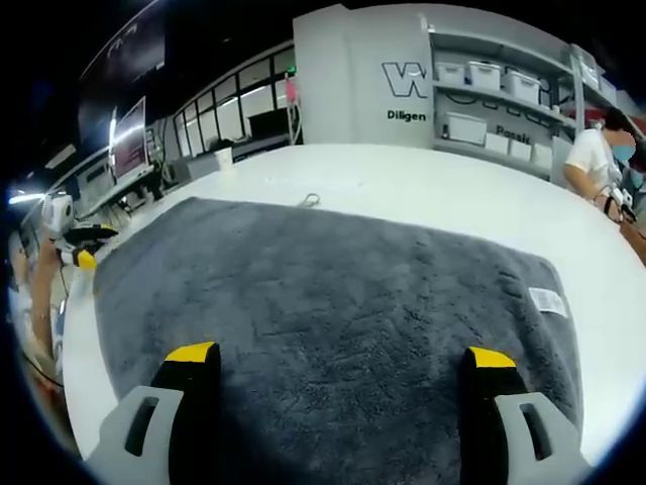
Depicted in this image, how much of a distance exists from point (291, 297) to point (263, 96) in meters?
4.40

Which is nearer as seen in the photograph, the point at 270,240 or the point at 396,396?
the point at 396,396

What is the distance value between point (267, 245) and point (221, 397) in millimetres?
170

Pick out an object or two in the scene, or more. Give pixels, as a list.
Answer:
- small metal ring (309,200)
- small white label (548,299)

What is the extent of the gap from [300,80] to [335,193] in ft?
9.08

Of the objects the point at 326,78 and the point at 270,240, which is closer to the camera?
the point at 270,240

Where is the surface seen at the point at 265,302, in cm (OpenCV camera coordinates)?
(-5.6, 4.2, 16.5)

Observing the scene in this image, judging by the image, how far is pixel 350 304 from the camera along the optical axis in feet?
0.52

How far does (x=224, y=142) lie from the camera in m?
2.23

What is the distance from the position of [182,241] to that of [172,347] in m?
0.20

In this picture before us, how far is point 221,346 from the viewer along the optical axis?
130mm

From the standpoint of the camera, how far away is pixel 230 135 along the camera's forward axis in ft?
13.04

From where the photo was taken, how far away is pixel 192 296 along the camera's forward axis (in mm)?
173

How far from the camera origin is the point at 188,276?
199 millimetres

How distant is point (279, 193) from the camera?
38.9 centimetres

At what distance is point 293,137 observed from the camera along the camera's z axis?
2517 mm

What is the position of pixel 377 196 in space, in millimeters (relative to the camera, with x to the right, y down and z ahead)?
(68, -89, 335)

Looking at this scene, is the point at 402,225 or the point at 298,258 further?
the point at 402,225
